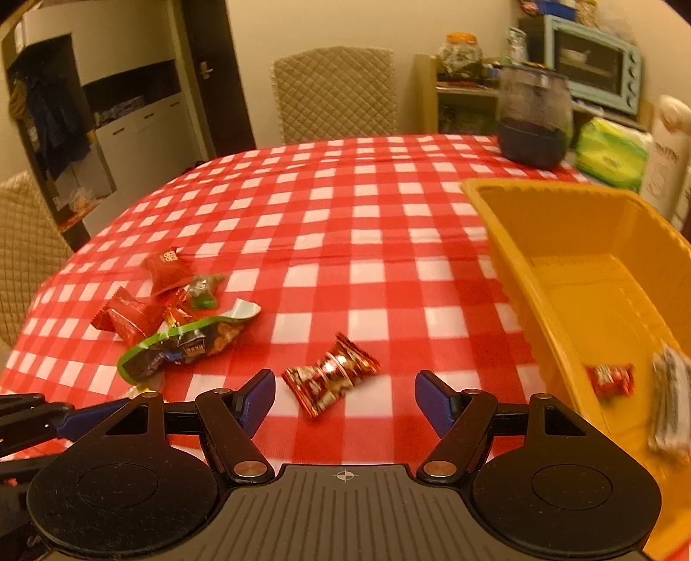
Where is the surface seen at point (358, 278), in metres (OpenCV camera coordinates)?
(0.011, -0.016, 0.261)

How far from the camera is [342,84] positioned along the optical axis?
937 millimetres

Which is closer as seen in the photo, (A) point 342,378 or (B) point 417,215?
(A) point 342,378

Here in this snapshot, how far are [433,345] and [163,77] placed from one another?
324.1 cm

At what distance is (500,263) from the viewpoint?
215 millimetres

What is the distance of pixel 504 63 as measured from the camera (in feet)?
2.907

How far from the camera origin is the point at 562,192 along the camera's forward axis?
0.728 feet

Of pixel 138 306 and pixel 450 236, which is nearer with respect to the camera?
pixel 138 306

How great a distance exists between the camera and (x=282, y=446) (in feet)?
0.548

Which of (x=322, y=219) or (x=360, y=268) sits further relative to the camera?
(x=322, y=219)

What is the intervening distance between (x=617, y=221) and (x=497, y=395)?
9.08 inches

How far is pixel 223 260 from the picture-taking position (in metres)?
0.304

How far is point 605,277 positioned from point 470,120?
1.183 meters

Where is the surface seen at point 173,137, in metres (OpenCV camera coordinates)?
(-1.516, -1.427, 2.304)

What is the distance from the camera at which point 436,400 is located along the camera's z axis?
10.7 centimetres

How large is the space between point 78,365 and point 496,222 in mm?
367

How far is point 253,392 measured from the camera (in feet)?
0.344

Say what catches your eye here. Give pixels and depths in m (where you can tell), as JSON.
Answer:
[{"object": "pale packet", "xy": [672, 406]}, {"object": "red candy", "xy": [611, 378], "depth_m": 0.142}, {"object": "yellow tray", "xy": [510, 242], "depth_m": 0.172}, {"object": "red-and-gold candy", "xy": [333, 376], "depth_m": 0.185}]
